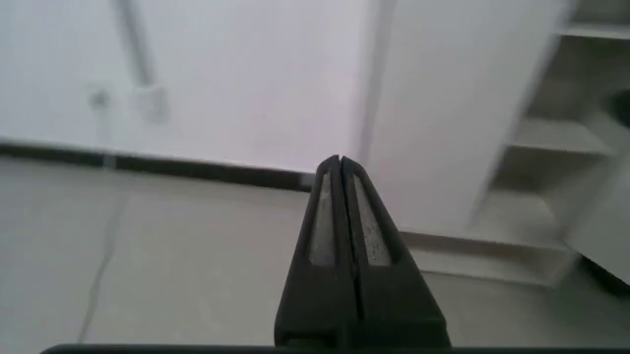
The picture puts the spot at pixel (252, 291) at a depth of 67.6 cm.
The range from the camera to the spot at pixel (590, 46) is 61.7 cm.
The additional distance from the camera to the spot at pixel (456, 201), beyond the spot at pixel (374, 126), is 8.2 cm.
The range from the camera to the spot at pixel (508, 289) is 72.4 cm.
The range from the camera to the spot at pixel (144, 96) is 76.3 cm.
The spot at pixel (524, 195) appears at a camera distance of 75.4 cm.
